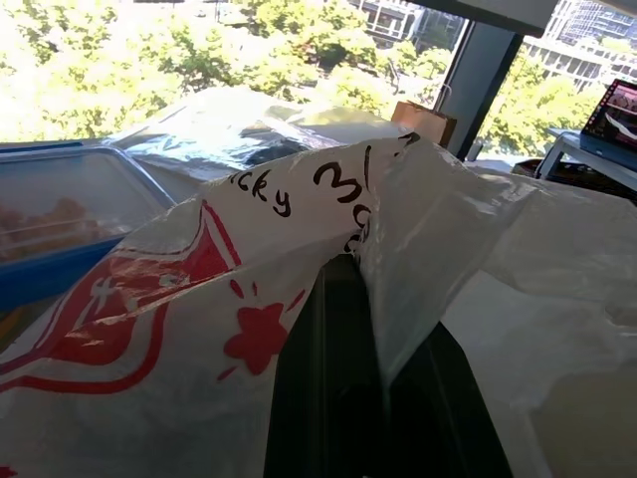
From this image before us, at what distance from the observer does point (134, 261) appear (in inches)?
5.53

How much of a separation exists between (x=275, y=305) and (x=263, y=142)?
500mm

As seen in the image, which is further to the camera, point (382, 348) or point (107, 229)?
point (107, 229)

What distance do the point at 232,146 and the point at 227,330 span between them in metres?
0.479

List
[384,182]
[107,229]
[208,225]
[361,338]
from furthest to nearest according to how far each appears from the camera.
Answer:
[107,229] > [208,225] > [384,182] > [361,338]

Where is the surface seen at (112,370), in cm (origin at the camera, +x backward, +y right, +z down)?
(-10.7, -5.8, 3.6)

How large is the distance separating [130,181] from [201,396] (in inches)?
12.09

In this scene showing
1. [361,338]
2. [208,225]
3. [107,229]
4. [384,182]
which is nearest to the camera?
[361,338]

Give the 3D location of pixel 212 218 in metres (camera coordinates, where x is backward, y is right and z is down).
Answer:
(-0.129, -0.036, -0.007)

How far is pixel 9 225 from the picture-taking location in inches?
10.67

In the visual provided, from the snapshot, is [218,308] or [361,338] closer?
[361,338]

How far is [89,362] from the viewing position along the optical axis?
10.7cm

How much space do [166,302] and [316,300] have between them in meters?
0.061

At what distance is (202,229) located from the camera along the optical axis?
0.131m

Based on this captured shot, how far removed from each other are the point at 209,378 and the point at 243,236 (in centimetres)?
4.2

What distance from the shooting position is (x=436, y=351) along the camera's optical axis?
0.206ft

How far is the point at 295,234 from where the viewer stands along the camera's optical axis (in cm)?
11.0

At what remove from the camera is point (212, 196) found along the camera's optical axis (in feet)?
0.433

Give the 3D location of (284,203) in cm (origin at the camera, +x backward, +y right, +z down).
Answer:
(-11.4, -1.1, -1.1)

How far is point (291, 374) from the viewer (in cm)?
6.2

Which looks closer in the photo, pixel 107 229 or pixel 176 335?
pixel 176 335

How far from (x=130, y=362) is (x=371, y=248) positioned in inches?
2.98

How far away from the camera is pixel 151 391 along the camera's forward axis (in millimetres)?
108
